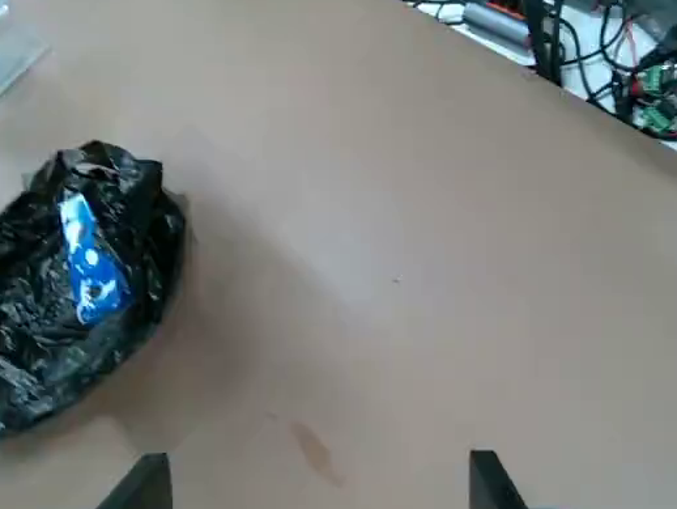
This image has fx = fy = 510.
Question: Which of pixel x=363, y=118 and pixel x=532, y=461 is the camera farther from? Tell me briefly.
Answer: It would be pixel x=363, y=118.

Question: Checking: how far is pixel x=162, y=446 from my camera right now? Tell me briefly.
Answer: 0.547 m.

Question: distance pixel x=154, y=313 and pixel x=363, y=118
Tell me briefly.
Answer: They're about 0.348 m apart.

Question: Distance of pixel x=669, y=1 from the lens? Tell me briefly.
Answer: About 0.533 m.

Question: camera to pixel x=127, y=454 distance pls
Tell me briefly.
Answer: It's 0.554 m away.

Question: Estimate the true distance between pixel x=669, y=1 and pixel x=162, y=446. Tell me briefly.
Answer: It comes to 0.721 m.

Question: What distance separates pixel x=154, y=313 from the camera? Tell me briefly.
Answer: The depth is 0.592 m.

